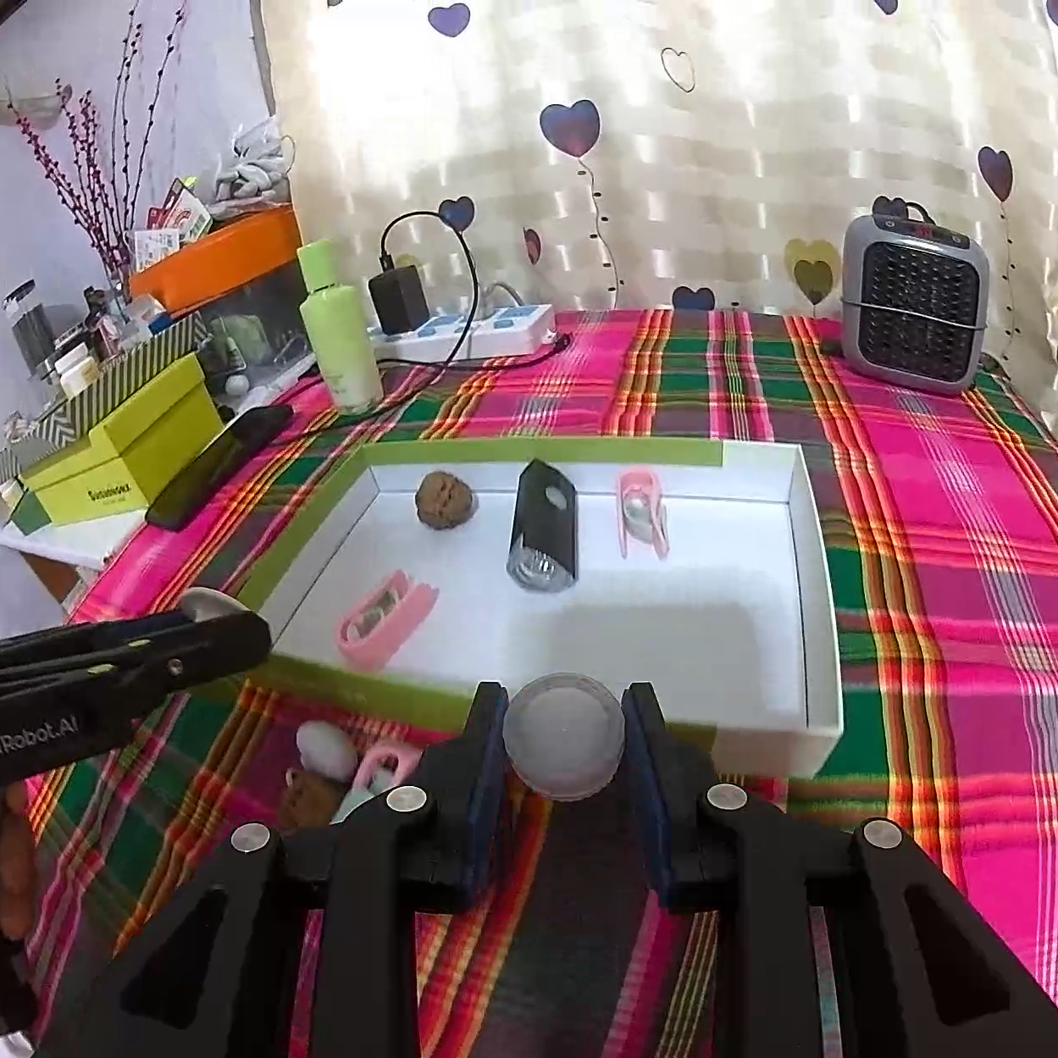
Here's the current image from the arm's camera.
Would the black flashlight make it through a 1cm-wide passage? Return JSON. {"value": false}
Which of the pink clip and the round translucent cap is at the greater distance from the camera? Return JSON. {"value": "pink clip"}
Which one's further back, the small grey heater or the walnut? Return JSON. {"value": "small grey heater"}
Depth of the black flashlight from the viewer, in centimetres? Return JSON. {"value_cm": 21.9}
